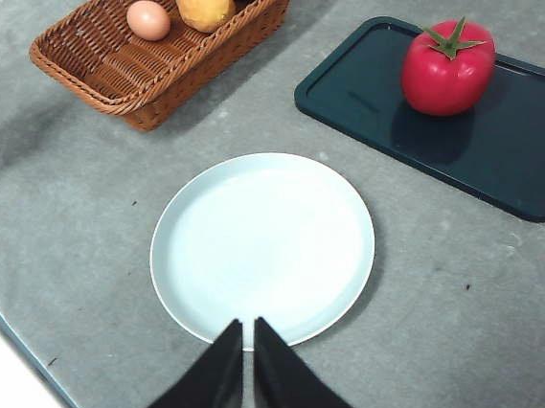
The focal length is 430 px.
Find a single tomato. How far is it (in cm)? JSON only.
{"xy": [446, 67], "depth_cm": 35.8}
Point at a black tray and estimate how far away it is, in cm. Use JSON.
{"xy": [363, 96], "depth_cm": 44.0}
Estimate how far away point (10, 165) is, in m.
0.49
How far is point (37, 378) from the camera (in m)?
0.35
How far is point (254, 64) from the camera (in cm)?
50.1
